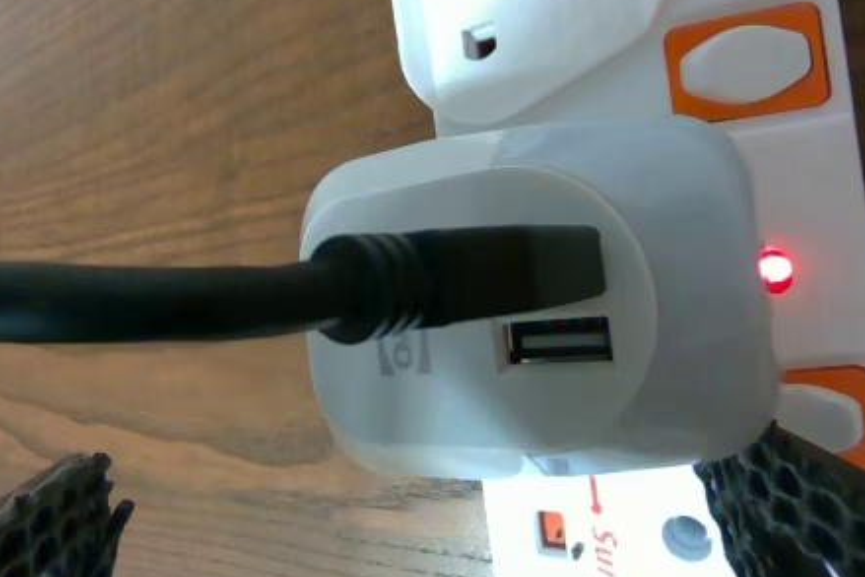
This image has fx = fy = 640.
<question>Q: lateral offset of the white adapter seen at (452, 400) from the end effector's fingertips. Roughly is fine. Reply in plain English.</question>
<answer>That's 1 cm to the right.</answer>
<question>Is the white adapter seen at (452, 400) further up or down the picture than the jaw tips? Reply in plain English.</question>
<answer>In the picture, the white adapter seen at (452, 400) appears further up.</answer>
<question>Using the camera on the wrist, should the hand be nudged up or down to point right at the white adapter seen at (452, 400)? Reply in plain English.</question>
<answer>Shift up, then it points at the white adapter seen at (452, 400).</answer>
